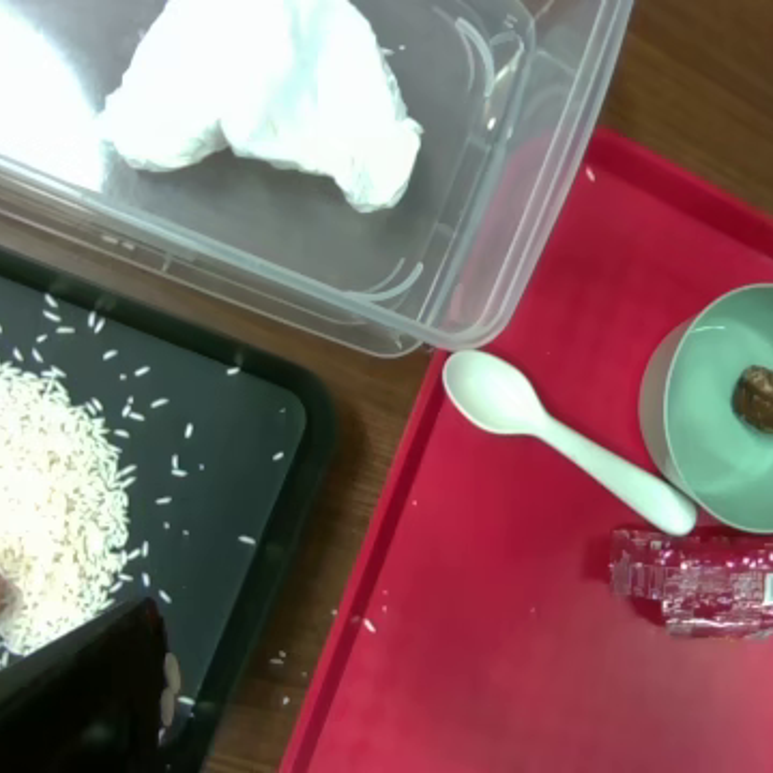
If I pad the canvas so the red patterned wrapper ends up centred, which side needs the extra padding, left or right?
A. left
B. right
B
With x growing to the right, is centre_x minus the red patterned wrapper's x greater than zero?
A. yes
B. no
B
